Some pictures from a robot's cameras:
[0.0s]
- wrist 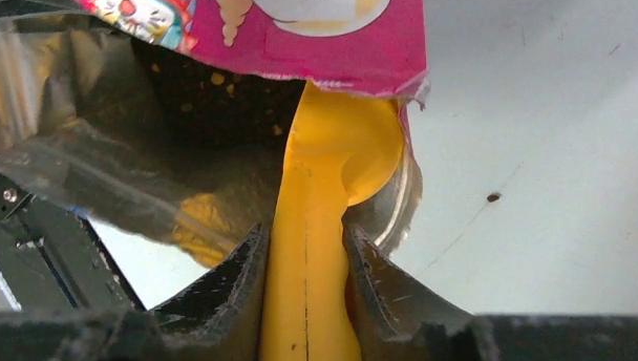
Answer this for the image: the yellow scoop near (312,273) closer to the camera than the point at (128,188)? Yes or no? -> Yes
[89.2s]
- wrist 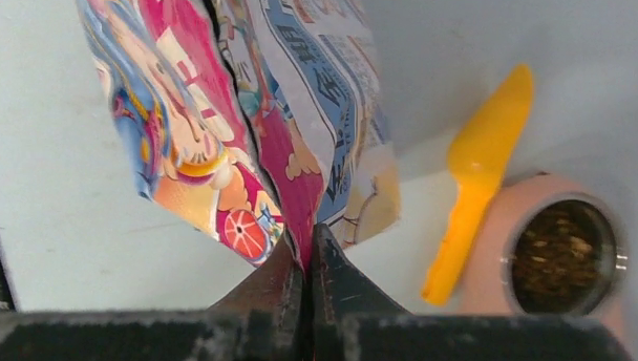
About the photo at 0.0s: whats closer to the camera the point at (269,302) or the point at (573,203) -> point at (269,302)
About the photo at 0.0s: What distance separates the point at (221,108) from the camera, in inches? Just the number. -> 13.5
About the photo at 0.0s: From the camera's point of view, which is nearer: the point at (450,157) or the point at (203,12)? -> point at (203,12)
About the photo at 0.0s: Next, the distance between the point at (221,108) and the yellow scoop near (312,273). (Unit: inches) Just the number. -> 9.9
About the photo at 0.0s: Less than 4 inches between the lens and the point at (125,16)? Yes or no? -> No
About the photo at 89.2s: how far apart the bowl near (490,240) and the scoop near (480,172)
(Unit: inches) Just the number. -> 2.7
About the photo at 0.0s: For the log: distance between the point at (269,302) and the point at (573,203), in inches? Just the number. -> 12.9
